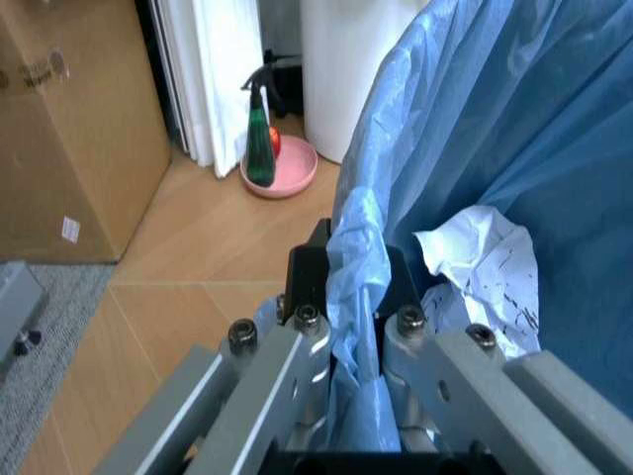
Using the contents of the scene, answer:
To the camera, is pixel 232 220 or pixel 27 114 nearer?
pixel 27 114

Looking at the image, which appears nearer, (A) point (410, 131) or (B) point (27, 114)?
(A) point (410, 131)

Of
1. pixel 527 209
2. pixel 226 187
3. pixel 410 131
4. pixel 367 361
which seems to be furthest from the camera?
pixel 226 187

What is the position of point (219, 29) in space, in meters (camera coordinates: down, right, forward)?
(-0.359, -0.217, 0.730)

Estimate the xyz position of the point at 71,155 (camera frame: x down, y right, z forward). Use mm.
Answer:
(-109, -426, 561)

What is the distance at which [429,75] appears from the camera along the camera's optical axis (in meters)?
0.134

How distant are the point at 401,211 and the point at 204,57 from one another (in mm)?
673

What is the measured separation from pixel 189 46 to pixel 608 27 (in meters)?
0.769

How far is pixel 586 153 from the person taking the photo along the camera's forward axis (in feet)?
0.563

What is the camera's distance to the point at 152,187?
2.664ft

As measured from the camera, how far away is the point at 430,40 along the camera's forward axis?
124mm

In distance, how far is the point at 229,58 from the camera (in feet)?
2.530

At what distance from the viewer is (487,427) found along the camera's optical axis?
0.064 meters

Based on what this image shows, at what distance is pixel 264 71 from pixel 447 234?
0.623m

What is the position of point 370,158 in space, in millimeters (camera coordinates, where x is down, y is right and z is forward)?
(-19, 18, 102)

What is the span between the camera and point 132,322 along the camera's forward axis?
0.609 metres

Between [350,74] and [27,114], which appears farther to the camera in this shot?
[350,74]

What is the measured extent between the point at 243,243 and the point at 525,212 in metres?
0.599

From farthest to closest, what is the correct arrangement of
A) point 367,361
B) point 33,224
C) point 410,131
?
1. point 33,224
2. point 410,131
3. point 367,361

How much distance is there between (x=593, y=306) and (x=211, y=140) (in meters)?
0.781

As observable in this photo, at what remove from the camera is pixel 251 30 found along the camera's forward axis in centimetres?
77.7

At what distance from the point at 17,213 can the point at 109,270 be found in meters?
0.174

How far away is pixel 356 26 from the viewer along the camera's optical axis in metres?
0.714
